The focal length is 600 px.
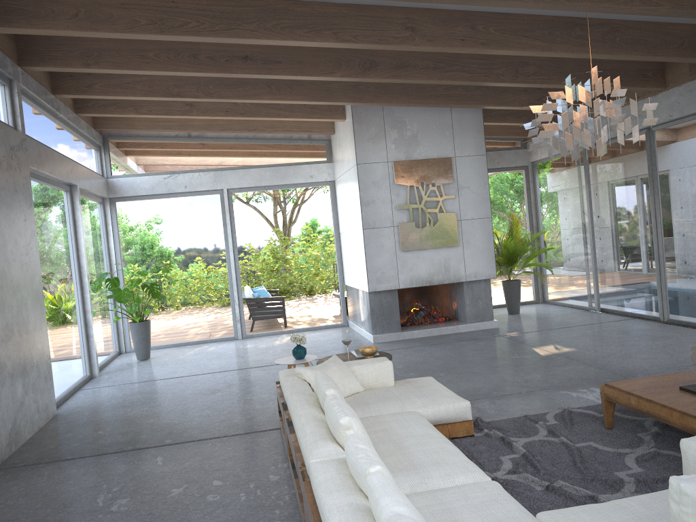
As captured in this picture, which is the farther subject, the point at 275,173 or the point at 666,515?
the point at 275,173

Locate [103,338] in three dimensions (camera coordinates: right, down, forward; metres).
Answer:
(-3.84, 1.22, 9.48)

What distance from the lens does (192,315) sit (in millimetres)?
10638

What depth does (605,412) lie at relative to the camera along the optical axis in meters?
4.41

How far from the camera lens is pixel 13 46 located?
251 inches

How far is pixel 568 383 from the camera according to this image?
579cm

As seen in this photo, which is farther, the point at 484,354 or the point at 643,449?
the point at 484,354

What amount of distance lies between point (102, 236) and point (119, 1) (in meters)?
5.39

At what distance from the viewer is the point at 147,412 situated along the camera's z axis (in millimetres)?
6189

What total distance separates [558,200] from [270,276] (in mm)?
5358

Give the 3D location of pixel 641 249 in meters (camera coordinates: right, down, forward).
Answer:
(4.32, -0.18, 8.87)

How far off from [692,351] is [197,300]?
832 centimetres

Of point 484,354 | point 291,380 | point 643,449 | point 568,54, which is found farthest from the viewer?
point 484,354

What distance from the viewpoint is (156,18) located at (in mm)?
5570

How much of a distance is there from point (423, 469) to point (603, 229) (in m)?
7.70

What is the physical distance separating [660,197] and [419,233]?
3.37 metres

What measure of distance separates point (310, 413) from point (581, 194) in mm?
7912

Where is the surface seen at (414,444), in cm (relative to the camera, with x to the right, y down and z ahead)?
(40, 109, 360)

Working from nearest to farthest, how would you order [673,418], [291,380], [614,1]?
[673,418] < [291,380] < [614,1]

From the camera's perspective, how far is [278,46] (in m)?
6.93

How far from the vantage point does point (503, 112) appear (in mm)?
9824

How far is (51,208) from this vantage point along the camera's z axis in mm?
7463

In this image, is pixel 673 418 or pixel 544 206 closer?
pixel 673 418
